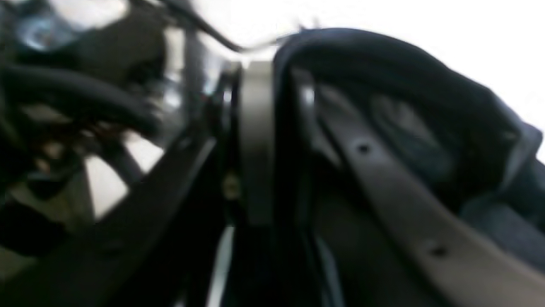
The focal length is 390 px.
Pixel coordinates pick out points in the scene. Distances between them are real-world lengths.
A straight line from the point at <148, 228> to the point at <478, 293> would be 0.049 m long.
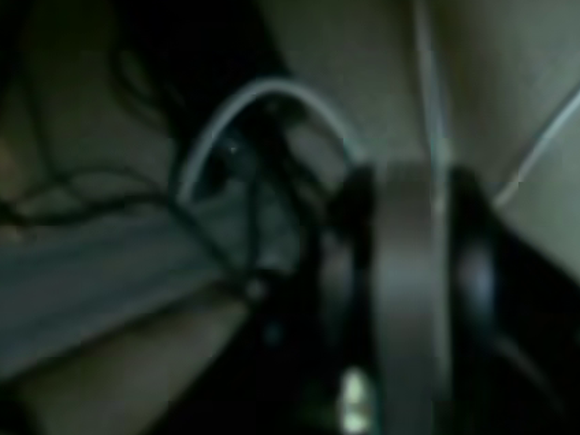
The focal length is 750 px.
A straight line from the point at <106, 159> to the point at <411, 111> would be 0.145 m long.
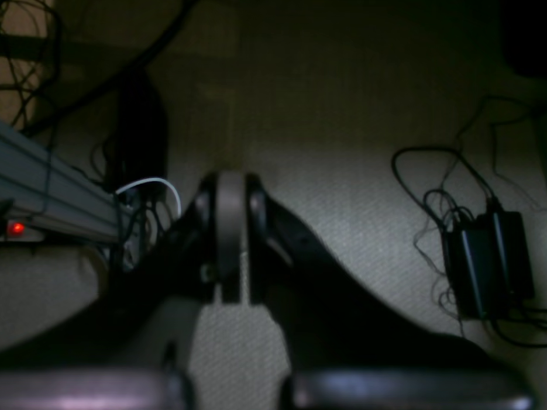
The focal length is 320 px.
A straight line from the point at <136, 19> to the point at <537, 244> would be 0.502 m long.
